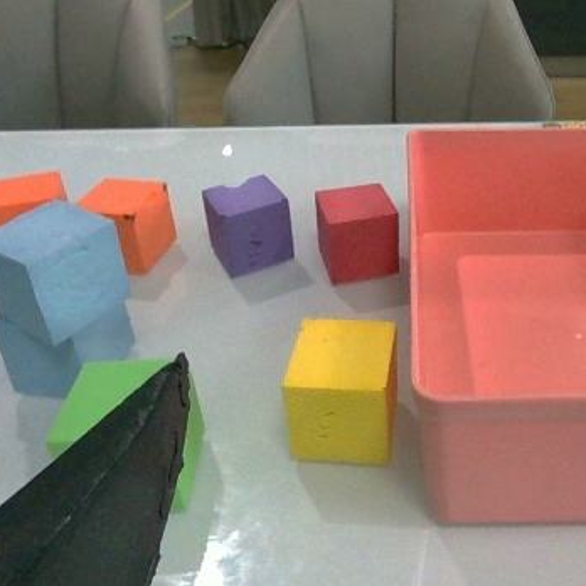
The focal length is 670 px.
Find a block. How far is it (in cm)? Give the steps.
Location: (340, 371)
Opposite edges: (336, 460), (343, 320)
Apparent size = sqrt((343 - 336)^2 + (460 - 320)^2) = 140 px
Real size ≈ 8.4 cm
Depth = focal length * real size / apparent size = 670 * 8.4 / 140 = 40.2 cm
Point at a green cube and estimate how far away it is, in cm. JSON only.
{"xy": [105, 384], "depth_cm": 37.8}
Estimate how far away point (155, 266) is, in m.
0.601
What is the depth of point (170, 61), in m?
1.042
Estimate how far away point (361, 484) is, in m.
0.397
